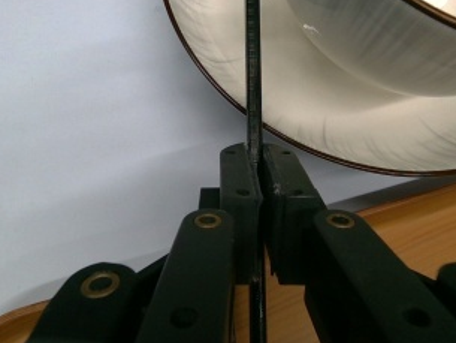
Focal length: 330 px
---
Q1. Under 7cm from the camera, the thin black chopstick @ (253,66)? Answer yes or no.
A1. No.

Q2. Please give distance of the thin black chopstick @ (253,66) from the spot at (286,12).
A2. ~7.2cm.

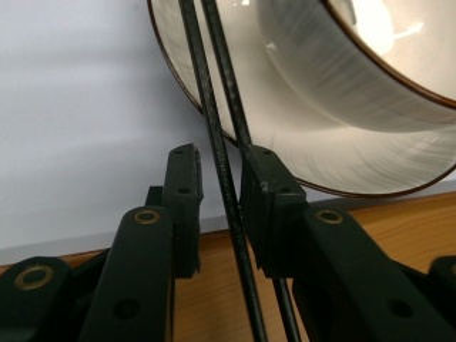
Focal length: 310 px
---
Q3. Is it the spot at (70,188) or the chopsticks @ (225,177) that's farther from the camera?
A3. The spot at (70,188).

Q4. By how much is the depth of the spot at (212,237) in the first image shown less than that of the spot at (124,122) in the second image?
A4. 6.7cm.

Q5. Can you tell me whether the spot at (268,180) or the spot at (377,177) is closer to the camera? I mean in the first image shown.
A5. The spot at (268,180).

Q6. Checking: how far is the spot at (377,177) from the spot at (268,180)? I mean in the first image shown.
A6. ~7.4cm.

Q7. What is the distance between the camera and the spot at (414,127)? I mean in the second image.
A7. ~11.4cm.

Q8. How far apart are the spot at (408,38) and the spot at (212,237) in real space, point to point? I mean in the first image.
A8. ~7.1cm.

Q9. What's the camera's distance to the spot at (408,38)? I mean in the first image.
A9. ~8.2cm.

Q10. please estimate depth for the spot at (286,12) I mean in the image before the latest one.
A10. ~15.0cm.

